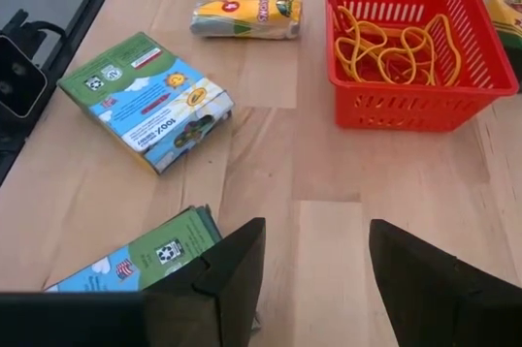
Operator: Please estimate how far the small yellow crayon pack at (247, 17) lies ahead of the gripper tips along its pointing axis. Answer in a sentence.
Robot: The fingertips would draw even with the small yellow crayon pack at (247, 17) after a forward move of 20.0 centimetres.
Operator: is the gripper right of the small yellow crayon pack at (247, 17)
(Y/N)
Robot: Y
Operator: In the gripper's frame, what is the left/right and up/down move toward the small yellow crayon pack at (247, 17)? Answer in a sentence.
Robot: To line the gripper up with the small yellow crayon pack at (247, 17) in its own frame, it should move 4.9 centimetres left and 8.8 centimetres up.
